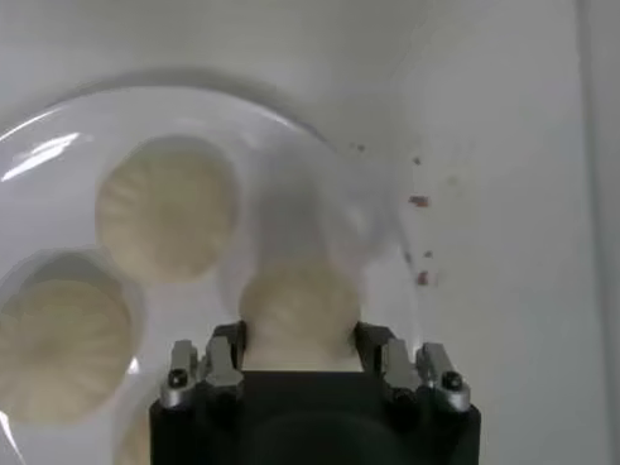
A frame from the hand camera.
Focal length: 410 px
the spot at pixel [135, 163] camera range = 235 mm
the spot at pixel [222, 312] camera distance = 268 mm
measured distance the spot at pixel [126, 254] to the spot at pixel [365, 114] = 187 mm
range to the spot at pixel [479, 217] = 318 mm
d(the spot at pixel [135, 163], the spot at pixel [344, 393]) = 173 mm
the spot at pixel [365, 114]-the spot at pixel [344, 393] closer to camera = the spot at pixel [344, 393]
sensor-to-spot at pixel [485, 81] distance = 322 mm
